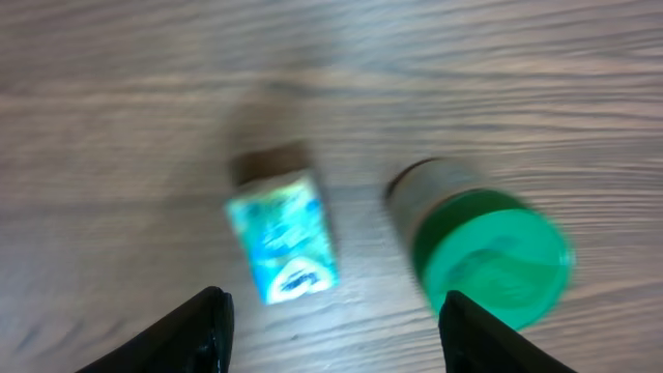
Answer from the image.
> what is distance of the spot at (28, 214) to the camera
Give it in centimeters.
About 21.3 centimeters
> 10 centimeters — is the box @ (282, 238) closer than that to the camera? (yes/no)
No
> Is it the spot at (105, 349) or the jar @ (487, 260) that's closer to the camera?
The jar @ (487, 260)
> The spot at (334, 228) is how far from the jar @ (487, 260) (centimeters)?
About 10.5 centimeters
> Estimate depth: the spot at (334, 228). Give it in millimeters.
About 226 millimeters
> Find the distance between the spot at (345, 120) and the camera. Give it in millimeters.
About 203 millimeters
